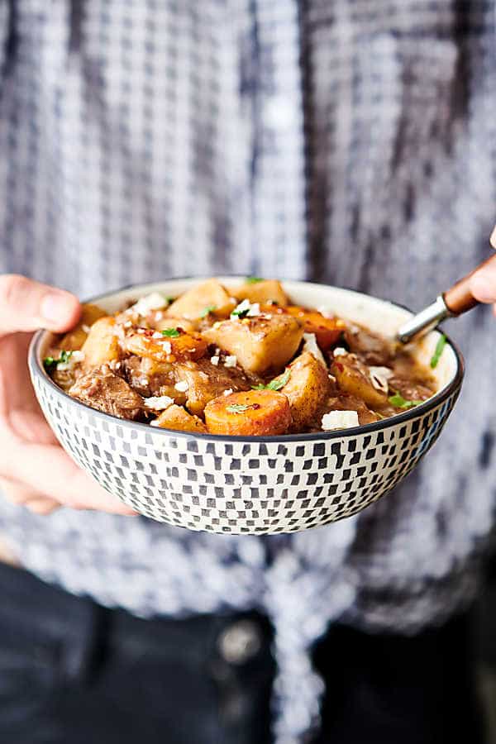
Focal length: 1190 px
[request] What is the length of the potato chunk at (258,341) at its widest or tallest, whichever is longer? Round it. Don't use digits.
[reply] Four centimetres.
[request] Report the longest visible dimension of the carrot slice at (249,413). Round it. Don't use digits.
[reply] Three centimetres.
